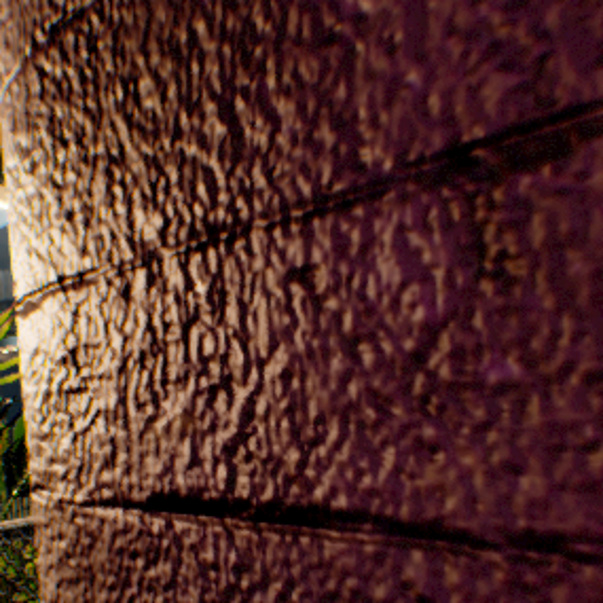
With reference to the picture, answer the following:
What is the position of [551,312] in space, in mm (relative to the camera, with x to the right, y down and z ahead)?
(228, 15, 634)

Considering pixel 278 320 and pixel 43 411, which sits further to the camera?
pixel 43 411

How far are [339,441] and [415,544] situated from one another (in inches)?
5.9

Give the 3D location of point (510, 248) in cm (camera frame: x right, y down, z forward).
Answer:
(20, -4, 67)

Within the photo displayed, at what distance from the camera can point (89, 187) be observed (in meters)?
1.16

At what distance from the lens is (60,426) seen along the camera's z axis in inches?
47.8

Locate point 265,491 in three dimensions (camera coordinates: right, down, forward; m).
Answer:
(-0.05, 0.25, 0.85)

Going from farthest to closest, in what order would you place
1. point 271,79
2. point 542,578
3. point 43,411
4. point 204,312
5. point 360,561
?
point 43,411
point 204,312
point 271,79
point 360,561
point 542,578

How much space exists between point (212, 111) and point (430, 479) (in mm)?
567

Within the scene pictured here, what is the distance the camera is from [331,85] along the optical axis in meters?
0.83

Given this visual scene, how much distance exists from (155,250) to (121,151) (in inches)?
6.9

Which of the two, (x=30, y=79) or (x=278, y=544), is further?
(x=30, y=79)

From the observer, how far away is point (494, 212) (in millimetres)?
682

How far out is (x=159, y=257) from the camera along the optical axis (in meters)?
1.03

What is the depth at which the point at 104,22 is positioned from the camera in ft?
3.76

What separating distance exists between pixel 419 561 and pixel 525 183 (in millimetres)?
393

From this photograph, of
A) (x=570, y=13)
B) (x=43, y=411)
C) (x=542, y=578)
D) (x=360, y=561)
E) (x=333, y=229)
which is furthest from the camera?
(x=43, y=411)

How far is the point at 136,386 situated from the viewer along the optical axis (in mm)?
1054

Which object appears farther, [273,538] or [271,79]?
[271,79]

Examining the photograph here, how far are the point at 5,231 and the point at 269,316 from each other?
24.0 m

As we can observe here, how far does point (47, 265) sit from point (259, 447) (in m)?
0.61

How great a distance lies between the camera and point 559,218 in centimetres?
64

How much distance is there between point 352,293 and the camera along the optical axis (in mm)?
787
